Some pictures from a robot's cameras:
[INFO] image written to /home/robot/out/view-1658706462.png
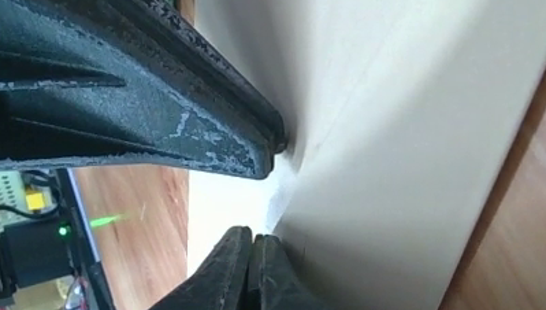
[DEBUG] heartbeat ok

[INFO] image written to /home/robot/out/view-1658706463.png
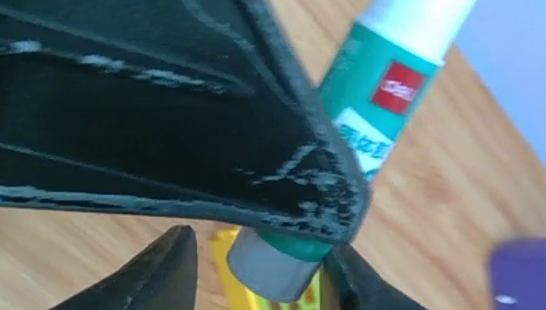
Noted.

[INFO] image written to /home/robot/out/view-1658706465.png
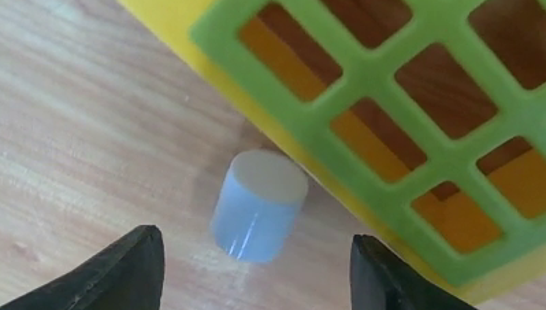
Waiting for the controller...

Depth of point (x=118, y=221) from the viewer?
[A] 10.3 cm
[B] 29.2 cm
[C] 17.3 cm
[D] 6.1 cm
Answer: C
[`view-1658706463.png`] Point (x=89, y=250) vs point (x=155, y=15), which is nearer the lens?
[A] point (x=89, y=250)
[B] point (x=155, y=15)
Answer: B
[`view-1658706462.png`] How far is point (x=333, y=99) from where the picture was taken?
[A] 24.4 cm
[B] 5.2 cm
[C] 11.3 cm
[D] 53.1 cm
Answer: C
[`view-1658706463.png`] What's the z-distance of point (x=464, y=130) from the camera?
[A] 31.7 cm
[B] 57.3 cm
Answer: B
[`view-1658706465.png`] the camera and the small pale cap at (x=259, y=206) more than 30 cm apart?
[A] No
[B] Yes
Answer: A
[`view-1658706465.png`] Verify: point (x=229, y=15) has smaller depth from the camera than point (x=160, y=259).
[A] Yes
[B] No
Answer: A
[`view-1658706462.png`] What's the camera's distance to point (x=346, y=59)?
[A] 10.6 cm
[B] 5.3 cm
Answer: A
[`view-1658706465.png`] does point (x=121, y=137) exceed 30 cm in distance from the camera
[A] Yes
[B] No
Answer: B
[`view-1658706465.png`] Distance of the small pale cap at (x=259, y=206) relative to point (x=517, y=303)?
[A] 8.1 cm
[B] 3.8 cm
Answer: A
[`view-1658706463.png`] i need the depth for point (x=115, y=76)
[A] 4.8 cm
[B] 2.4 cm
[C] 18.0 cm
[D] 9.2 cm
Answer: D
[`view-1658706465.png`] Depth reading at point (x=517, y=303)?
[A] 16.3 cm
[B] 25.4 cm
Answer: A
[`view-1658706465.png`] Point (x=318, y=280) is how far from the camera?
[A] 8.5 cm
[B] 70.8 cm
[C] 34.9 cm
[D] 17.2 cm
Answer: D
